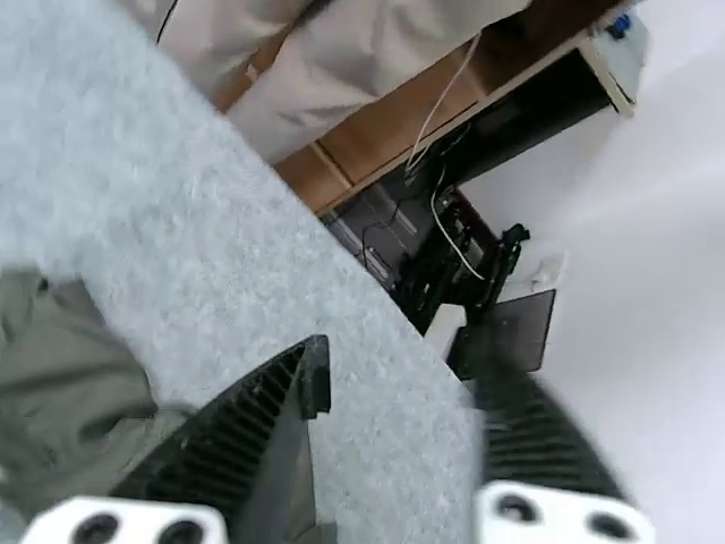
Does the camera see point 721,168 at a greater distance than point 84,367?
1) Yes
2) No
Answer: 1
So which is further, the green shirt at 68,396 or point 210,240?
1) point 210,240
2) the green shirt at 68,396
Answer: 1
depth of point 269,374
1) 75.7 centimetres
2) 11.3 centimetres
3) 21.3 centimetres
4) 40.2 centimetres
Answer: 2
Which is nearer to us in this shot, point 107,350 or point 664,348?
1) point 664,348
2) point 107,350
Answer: 2
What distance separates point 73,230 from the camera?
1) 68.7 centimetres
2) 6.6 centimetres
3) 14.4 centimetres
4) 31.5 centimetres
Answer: 4
